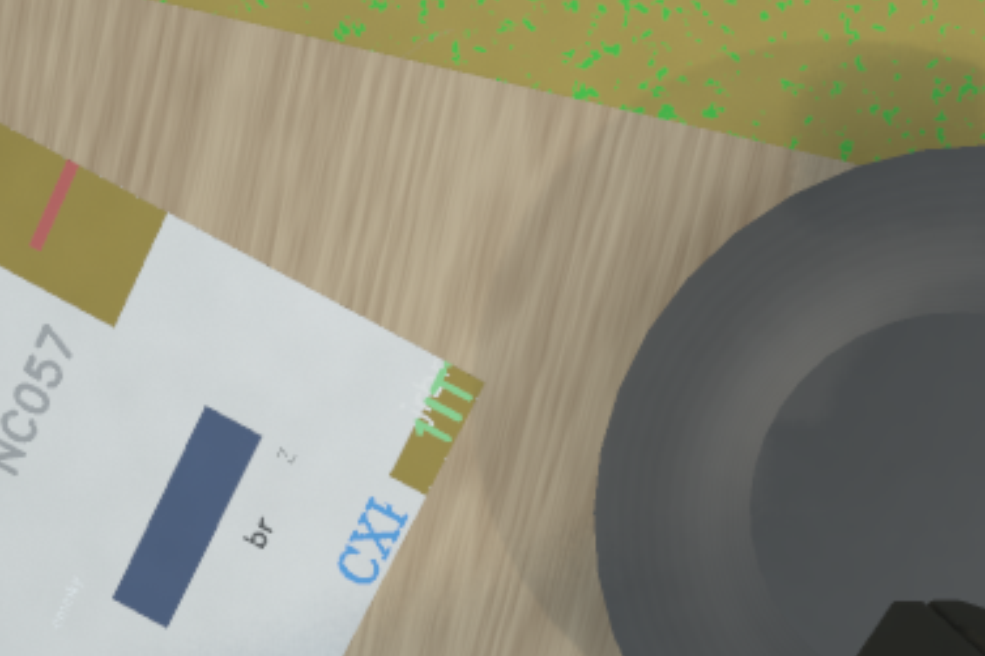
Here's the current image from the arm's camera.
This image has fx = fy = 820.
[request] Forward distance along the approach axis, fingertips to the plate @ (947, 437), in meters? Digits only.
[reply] 0.065
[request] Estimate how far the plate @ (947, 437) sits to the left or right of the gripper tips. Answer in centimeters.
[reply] 2.9 right
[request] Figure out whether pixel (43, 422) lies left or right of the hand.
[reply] left
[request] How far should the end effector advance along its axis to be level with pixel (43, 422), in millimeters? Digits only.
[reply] 75
